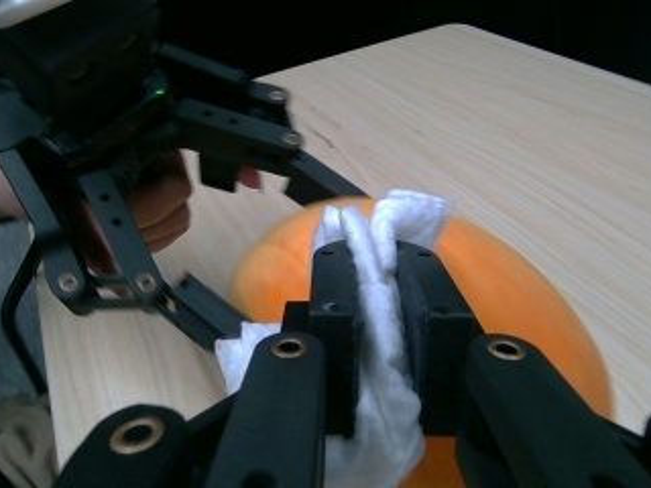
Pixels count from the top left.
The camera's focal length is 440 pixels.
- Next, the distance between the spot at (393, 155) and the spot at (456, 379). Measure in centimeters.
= 33.8
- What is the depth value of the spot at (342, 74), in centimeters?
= 53.5
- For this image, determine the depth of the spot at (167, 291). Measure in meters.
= 0.141
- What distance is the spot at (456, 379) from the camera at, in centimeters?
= 7.4
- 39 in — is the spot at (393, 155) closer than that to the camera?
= Yes.
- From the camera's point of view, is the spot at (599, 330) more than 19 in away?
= No.
